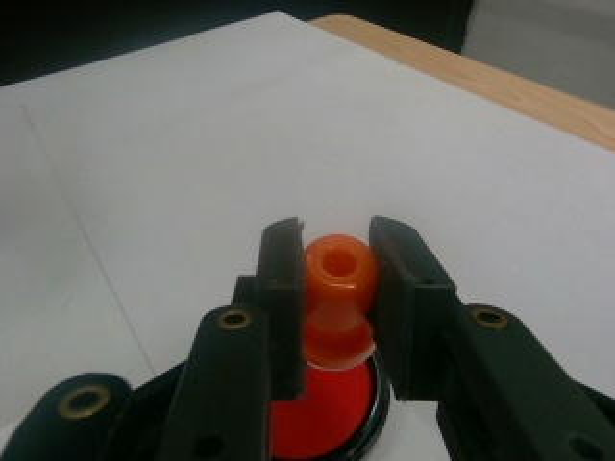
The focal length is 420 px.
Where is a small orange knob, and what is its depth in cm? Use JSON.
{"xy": [341, 260], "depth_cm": 9.4}
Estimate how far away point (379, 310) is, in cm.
8.9
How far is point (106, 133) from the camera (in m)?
0.311
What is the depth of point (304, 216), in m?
0.239
